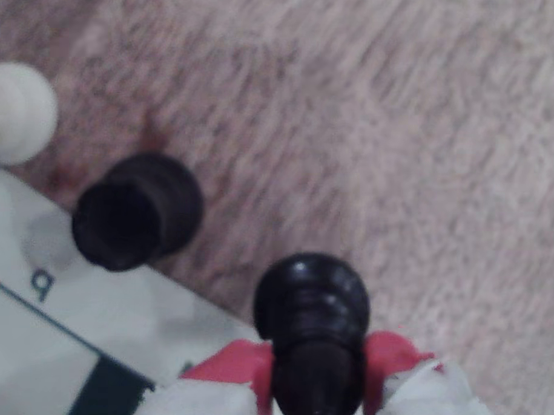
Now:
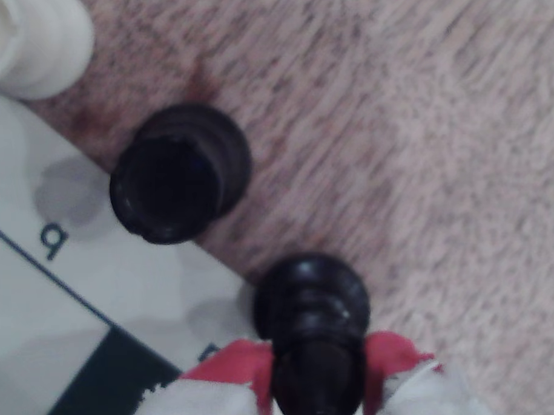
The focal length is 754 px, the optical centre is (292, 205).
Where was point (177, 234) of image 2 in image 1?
[130, 262]
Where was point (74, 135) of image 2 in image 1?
[50, 191]
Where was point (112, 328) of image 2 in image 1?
[101, 356]
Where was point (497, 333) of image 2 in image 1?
[446, 328]
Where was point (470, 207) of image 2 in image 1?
[403, 215]
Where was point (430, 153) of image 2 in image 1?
[360, 172]
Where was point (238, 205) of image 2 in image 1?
[196, 237]
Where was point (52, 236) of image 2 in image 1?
[41, 280]
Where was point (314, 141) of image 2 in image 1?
[255, 174]
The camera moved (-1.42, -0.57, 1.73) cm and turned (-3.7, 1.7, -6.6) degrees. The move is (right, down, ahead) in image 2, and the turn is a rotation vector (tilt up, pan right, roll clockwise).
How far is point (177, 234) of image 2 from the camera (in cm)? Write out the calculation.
Same point in image 1: (130, 262)
Lens distortion: small
With the camera's turn undone = (130, 262) rotated by (3.7, -1.7, 6.6) degrees = (104, 193)
Disparity in x = 104 - 177 = -73 px
Pixels from centre = 104 - 292 = -188 px
Depth = (focal length × move right - pixels from centre × move ahead) / disparity = (754 × (-1.42) - (-188) × 1.73) / (-73) = (-1070.68 - (-325.24)) / (-73) = -745.44 / (-73) = 10.2 cm
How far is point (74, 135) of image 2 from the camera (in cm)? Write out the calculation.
Same point in image 1: (50, 191)
Lens distortion: too large to triangulate
Depth by eye ≈ 13.0 cm
